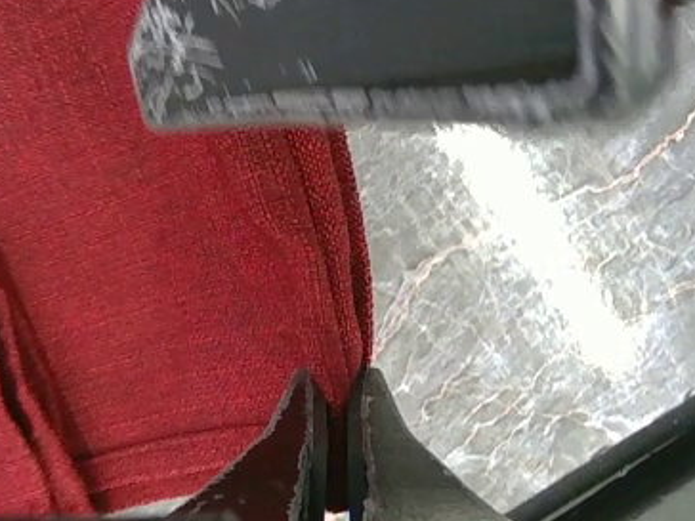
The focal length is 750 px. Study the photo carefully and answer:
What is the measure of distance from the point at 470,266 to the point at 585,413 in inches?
2.13

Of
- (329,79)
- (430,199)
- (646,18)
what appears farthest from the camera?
(430,199)

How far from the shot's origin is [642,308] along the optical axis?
19.9 cm

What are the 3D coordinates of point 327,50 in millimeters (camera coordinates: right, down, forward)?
(-2, -25, 91)

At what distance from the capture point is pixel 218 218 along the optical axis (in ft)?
0.572

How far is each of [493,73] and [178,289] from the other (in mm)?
121

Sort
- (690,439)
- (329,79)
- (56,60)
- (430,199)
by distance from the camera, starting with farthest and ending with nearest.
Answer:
(690,439) > (430,199) > (56,60) > (329,79)

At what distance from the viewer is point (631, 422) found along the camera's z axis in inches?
8.11

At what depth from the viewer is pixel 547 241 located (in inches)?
7.60

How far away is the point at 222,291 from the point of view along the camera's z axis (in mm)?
178

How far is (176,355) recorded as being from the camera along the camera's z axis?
0.182m

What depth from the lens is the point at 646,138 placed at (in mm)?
189

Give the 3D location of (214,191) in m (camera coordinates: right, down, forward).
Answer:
(-0.030, -0.016, 0.173)

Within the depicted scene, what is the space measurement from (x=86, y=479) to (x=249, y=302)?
63 millimetres

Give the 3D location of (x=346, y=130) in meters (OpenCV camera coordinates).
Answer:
(0.000, -0.031, 0.183)

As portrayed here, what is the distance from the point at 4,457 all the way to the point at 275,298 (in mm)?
78

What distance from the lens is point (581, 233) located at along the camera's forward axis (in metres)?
0.193

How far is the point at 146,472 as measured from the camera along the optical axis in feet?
0.614

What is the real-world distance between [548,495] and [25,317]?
148 millimetres

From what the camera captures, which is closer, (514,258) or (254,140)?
(254,140)

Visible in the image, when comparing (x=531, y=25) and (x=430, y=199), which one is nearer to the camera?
(x=531, y=25)

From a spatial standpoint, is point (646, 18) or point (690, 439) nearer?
point (646, 18)
